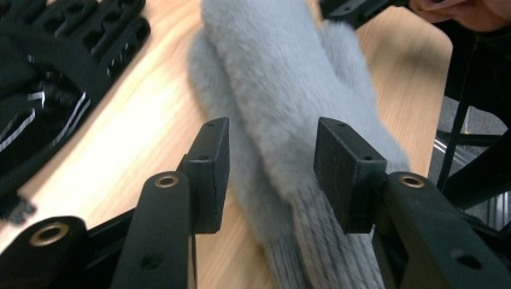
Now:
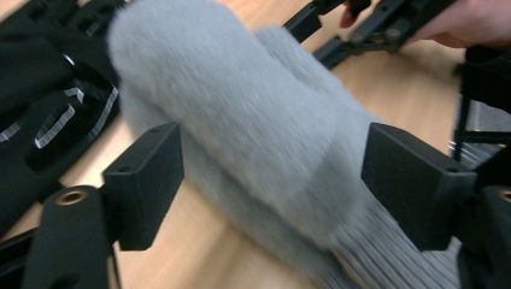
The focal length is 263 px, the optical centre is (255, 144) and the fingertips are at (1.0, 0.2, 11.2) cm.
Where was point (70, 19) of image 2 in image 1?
[37, 19]
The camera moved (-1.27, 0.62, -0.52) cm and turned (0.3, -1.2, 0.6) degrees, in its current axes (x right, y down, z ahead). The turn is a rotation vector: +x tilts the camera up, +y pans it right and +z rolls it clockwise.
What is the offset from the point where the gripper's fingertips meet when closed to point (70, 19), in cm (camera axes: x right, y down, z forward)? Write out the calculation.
Same point in image 1: (37, 19)
Lens distortion: small
Corrected for the turn = (37, 19) rotated by (-0.3, 1.2, -0.6) degrees = (45, 25)
Disparity in x = 45 − 70 = -25 px
Pixels from centre = 45 − 255 = -210 px
Depth = (focal length × move right − pixels from centre × move ahead) / disparity = (263 × (-1.27) − (-210) × (-0.52)) / (-25) = (-334.01 − 109.2) / (-25) = -443.21 / (-25) = 17.7 cm
Right of the camera ≈ -12.6 cm
Down from the camera ≈ -8.5 cm
Offset = (right, down, depth) − fingertips = (-12.6, -8.5, 17.7) − (1.0, 0.2, 11.2) = (-13.6, -8.7, 6.5) cm
Would closing now pinch that exact spot? no
